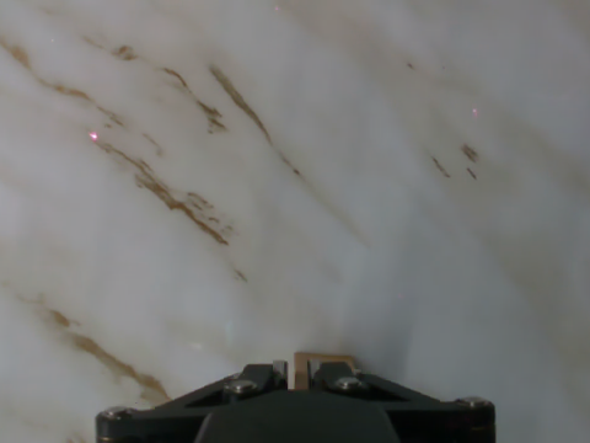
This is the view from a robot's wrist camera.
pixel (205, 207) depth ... 28.7 centimetres.
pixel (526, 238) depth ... 28.9 centimetres.
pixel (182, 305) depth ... 29.1 centimetres.
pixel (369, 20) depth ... 28.0 centimetres.
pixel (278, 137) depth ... 28.4 centimetres.
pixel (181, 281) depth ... 29.0 centimetres.
